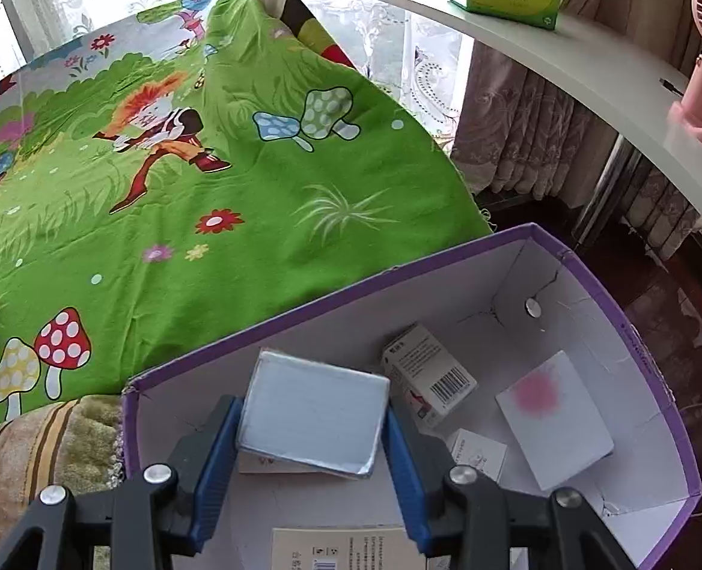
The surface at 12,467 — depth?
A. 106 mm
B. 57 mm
A. 106 mm
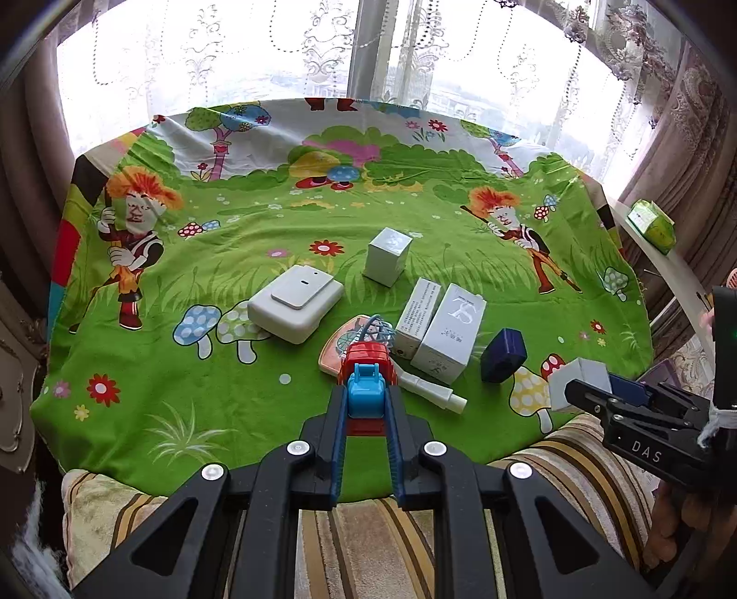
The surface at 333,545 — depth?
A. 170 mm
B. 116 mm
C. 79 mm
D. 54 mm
B. 116 mm
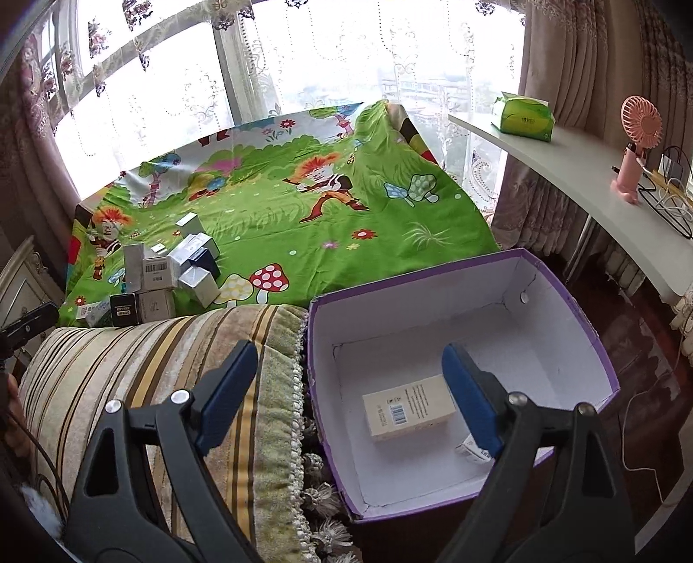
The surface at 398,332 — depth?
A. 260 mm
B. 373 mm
B. 373 mm
